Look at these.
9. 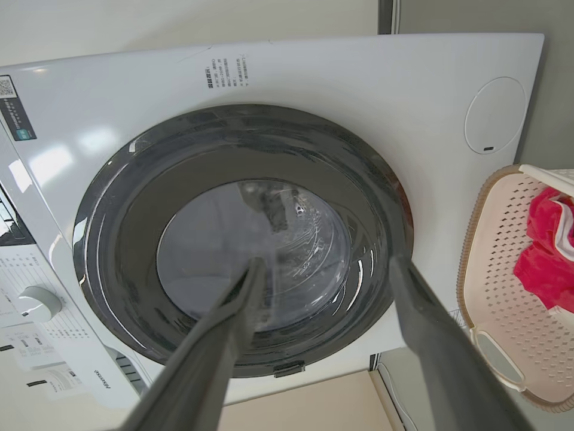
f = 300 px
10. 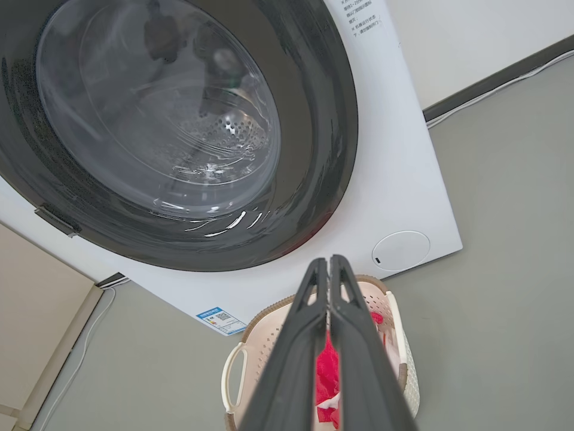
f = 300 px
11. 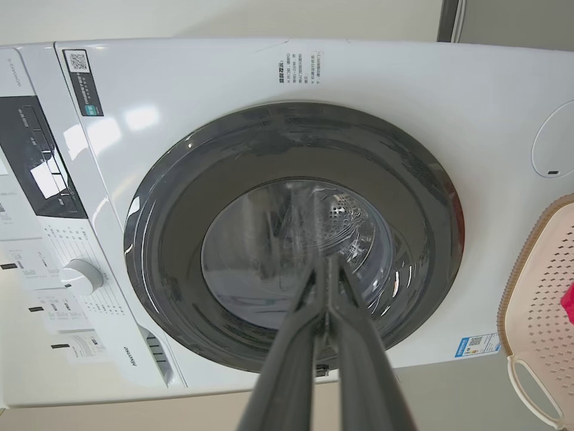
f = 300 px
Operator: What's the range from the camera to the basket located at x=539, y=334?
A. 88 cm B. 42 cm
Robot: B
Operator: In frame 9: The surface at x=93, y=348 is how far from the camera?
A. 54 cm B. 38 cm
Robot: A
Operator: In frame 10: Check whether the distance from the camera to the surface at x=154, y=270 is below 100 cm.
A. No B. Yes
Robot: B
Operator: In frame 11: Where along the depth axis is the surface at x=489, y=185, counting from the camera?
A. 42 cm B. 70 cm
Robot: A
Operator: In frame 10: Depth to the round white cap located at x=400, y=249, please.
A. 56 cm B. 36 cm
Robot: A
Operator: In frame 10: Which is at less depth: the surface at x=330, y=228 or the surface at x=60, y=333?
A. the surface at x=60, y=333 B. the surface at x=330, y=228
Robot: B
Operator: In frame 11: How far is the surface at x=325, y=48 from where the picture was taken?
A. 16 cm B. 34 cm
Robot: B
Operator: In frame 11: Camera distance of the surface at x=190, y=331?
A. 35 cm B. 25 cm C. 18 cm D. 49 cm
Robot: D
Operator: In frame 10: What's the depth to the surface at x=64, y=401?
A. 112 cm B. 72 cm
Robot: A
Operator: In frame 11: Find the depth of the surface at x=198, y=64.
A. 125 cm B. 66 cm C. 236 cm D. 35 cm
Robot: D
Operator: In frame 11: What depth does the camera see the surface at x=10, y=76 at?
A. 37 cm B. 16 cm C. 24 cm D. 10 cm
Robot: A
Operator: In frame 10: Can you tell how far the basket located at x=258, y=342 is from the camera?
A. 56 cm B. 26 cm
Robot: A
